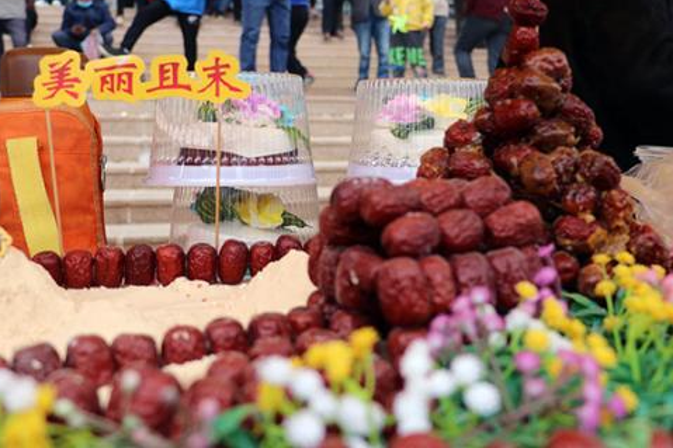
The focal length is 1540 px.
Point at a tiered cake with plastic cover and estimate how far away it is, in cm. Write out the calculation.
Location: (242, 160)
Endpoints: (148, 183), (308, 138)
Size in the image = √((308 − 148)² + (183 − 138)²) = 166 px
Actual size ≈ 27.6 cm
Depth = focal length × actual size / size in the image = 1540 × 27.6 / 166 = 256.0 cm
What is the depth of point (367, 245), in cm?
202.1
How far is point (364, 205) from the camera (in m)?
2.00
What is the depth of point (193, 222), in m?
2.57
